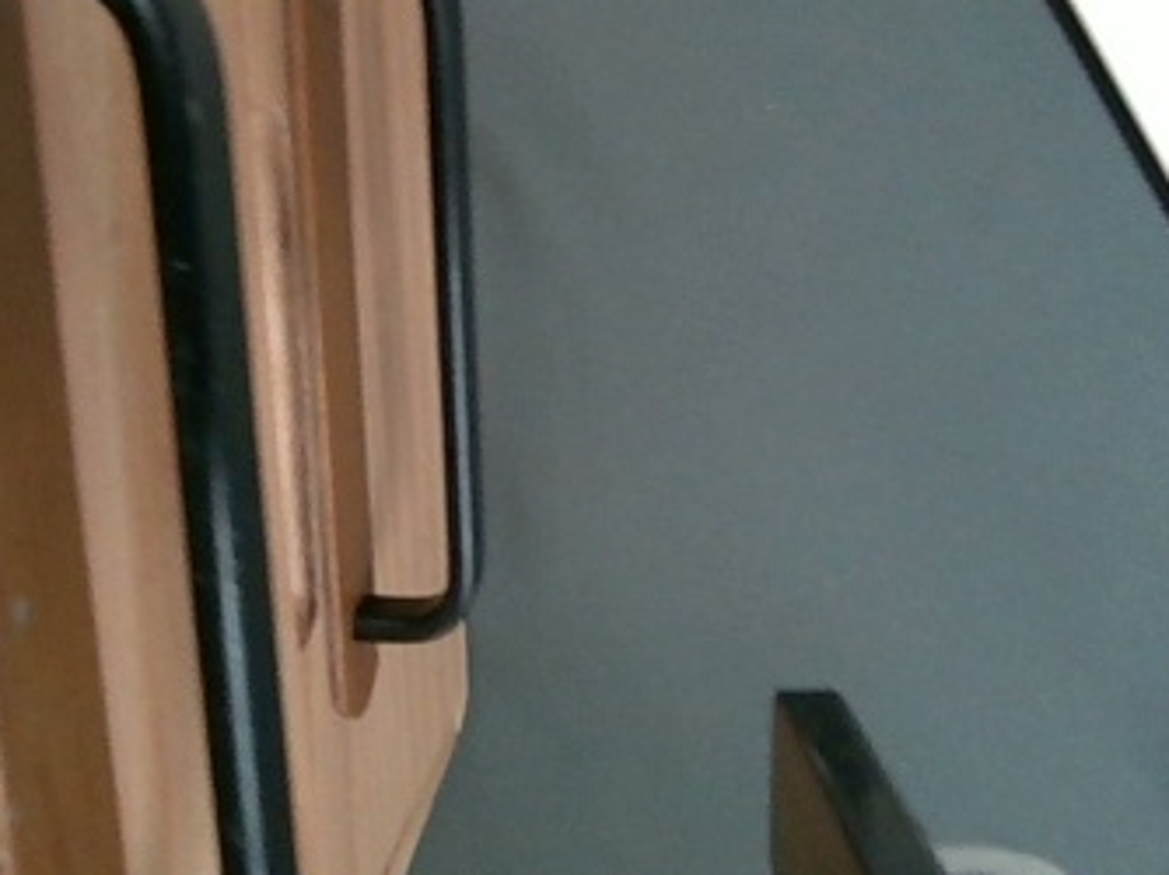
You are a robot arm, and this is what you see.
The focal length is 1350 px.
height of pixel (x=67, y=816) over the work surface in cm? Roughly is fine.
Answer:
27 cm.
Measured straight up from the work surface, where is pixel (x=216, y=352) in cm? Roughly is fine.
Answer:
28 cm.
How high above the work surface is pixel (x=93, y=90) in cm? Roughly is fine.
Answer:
24 cm.
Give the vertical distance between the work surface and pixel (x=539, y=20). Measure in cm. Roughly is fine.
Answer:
0 cm.
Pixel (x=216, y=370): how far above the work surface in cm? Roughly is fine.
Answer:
28 cm.
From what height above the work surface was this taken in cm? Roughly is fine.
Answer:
42 cm.
